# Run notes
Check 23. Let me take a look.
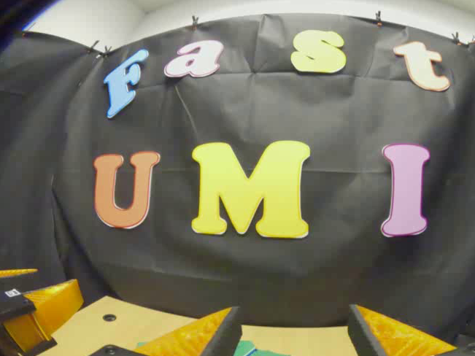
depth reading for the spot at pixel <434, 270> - 20 inches
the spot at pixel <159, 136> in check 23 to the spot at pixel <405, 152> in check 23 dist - 32 inches
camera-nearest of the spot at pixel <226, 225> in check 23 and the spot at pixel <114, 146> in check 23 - the spot at pixel <226, 225> in check 23
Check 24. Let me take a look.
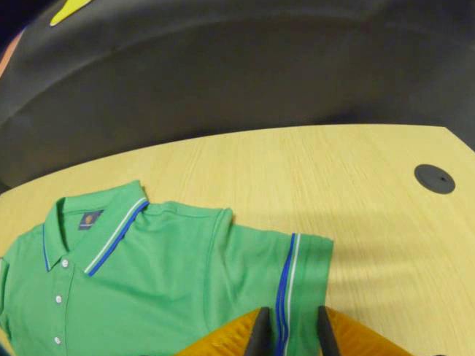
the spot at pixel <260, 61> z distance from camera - 11 inches
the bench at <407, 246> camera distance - 6 inches
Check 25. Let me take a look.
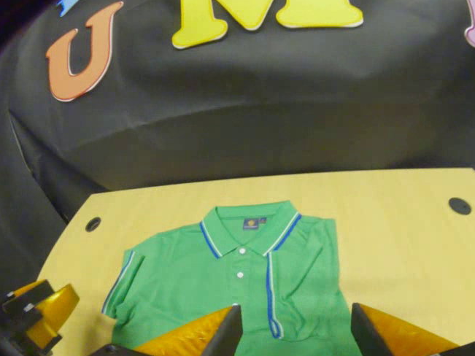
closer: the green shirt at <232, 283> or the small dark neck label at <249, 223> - the green shirt
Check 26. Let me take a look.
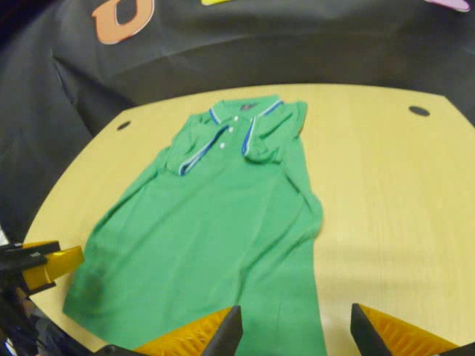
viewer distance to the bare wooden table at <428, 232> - 8 inches
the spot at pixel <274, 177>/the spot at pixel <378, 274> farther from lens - the spot at pixel <274, 177>
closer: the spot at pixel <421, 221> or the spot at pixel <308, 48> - the spot at pixel <421, 221>
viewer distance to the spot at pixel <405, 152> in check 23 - 23 inches
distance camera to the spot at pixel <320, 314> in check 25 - 9 inches
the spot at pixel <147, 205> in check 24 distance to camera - 10 inches
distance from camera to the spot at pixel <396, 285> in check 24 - 5 inches
